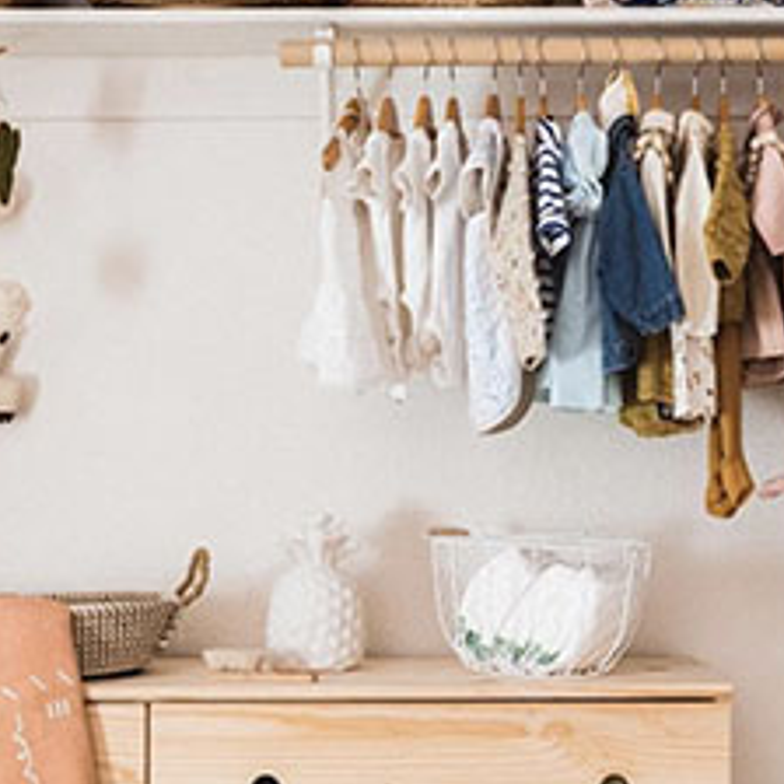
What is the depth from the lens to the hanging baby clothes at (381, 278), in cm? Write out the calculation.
Edges: (381, 129), (390, 393)
Actual size across the view ≈ 34.2 cm
Size in pixels = sqrt((390 - 381)^2 + (393 - 129)^2) = 264 px
Focal length ≈ 2040 px
Distance from the camera = focal length * actual size / size in pixels = 2040 * 34.2 / 264 = 264.3 cm
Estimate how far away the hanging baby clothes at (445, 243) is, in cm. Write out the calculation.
Edges: (447, 101), (447, 388)
Actual size across the view ≈ 36.6 cm
Size in pixels = 388 - 101 = 287 px
Distance from the camera = focal length * actual size / size in pixels = 2040 * 36.6 / 287 = 260.2 cm
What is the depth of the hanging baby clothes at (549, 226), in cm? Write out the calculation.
Edges: (542, 115), (550, 337)
Actual size across the view ≈ 28.1 cm
Size in pixels = sqrt((550 - 542)^2 + (337 - 115)^2) = 222 px
Distance from the camera = focal length * actual size / size in pixels = 2040 * 28.1 / 222 = 258.2 cm
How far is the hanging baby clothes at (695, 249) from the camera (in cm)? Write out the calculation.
Edges: (695, 109), (694, 423)
Actual size across the view ≈ 39.7 cm
Size in pixels = sqrt((695 - 694)^2 + (423 - 109)^2) = 314 px
Distance from the camera = focal length * actual size / size in pixels = 2040 * 39.7 / 314 = 257.9 cm
